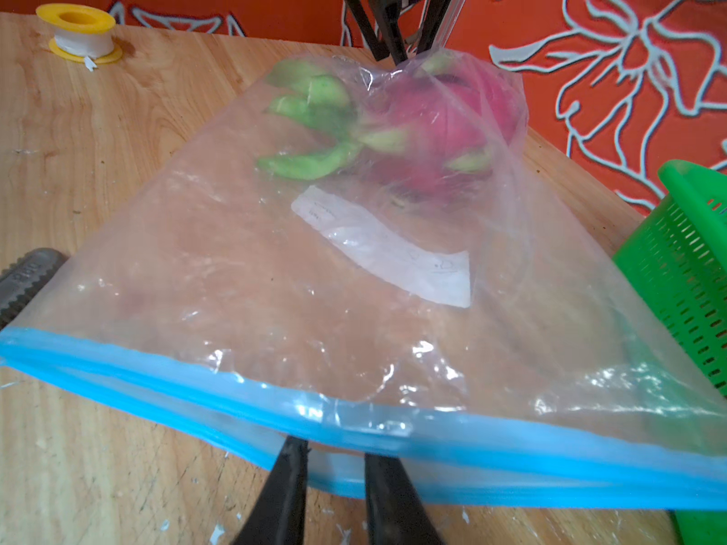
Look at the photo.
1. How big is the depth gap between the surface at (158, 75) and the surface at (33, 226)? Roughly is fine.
Along the optical axis, the surface at (158, 75) is offset behind the surface at (33, 226) by 0.13 meters.
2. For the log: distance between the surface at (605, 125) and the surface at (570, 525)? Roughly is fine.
A string stretched from the surface at (605, 125) to the surface at (570, 525) would measure 0.52 meters.
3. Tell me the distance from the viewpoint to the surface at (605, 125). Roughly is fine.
In camera coordinates, the surface at (605, 125) has a depth of 0.49 meters.
